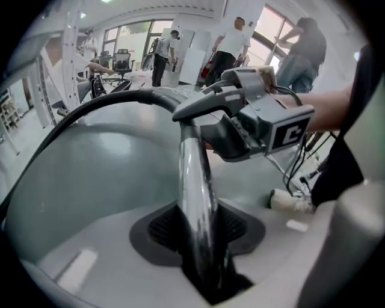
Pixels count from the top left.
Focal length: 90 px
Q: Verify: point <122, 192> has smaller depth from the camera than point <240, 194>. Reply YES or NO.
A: YES.
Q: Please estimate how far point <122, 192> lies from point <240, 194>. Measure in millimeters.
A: Approximately 261 millimeters.
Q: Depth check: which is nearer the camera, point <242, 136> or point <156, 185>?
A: Point <242, 136>.
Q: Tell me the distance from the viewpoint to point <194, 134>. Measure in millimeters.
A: Approximately 131 millimeters.
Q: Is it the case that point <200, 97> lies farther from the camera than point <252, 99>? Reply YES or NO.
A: YES.
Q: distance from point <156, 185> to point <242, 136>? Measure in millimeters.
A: Approximately 170 millimeters.
